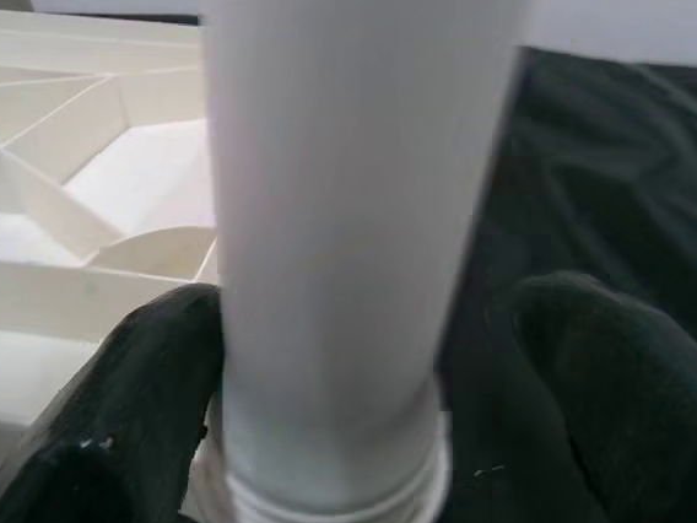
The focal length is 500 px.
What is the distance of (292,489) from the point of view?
0.082m

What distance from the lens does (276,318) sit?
0.068 metres

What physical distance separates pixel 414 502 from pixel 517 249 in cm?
17.3

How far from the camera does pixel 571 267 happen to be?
231 mm

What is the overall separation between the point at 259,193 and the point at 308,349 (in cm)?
2.2

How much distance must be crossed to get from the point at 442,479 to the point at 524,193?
21.7cm

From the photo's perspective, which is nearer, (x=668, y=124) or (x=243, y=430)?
(x=243, y=430)

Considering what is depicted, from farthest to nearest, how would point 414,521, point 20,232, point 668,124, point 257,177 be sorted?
point 668,124 → point 20,232 → point 414,521 → point 257,177

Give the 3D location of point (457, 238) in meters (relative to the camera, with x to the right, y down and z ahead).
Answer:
(0.014, -0.003, 0.065)

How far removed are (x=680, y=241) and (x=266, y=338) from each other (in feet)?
0.832

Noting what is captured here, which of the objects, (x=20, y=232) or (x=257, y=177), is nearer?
(x=257, y=177)

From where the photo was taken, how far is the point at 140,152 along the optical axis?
0.265 m

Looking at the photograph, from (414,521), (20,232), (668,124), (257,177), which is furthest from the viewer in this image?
(668,124)

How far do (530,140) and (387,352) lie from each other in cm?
31.0

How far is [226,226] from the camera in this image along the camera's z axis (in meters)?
0.068

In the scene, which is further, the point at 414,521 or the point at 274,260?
the point at 414,521

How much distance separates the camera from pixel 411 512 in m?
0.088

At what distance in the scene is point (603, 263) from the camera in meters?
0.234

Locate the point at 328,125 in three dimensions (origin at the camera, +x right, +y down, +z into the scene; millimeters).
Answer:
(-2, -15, 53)

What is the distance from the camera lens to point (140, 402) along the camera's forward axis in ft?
0.202

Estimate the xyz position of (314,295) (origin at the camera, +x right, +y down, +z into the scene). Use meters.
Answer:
(-0.004, 0.004, 0.063)

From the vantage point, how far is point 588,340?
7.9 centimetres

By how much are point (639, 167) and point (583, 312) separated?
0.283 meters
